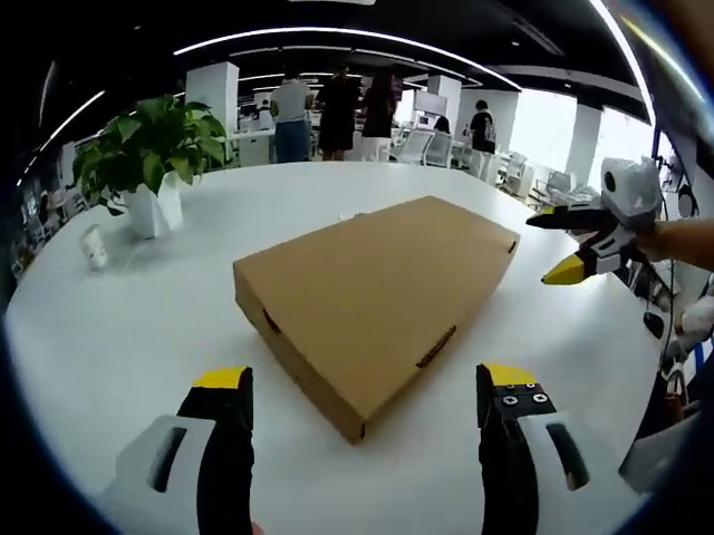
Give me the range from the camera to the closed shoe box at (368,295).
0.155 metres
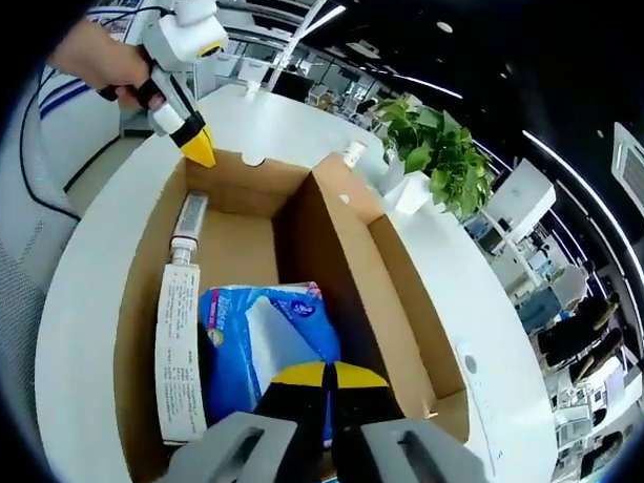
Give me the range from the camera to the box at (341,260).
0.181 metres
